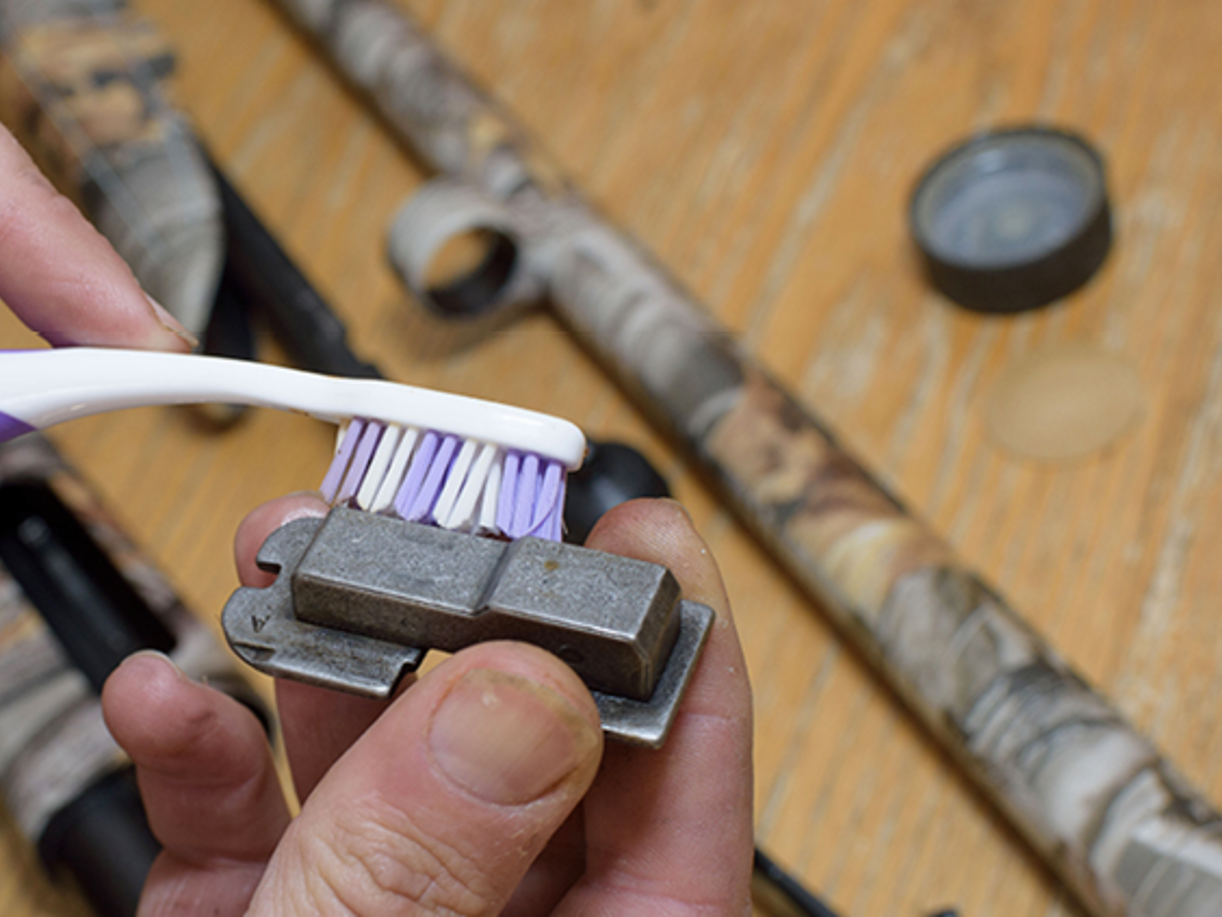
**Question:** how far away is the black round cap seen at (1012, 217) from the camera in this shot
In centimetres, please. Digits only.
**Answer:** 34.3

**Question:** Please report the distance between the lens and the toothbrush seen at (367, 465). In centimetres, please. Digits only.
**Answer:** 22.5

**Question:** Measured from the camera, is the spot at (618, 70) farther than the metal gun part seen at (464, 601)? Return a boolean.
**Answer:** true

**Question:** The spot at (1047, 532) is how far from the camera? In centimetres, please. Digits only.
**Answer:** 31.0

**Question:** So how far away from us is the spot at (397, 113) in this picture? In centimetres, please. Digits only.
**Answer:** 38.3

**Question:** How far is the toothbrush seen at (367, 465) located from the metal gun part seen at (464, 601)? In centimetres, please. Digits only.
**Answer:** 3.5

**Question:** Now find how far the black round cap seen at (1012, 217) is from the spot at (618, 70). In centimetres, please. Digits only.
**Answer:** 8.9

